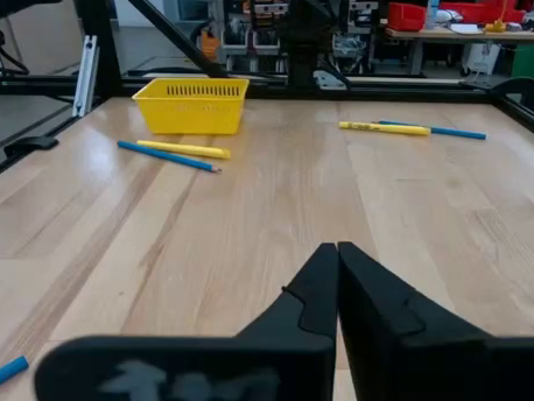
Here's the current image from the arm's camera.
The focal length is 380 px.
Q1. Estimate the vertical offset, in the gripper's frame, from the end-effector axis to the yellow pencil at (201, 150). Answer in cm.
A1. down: 6.5 cm

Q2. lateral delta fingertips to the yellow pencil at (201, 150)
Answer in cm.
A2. left: 13.7 cm

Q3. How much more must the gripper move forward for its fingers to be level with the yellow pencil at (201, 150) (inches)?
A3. around 14.8 in

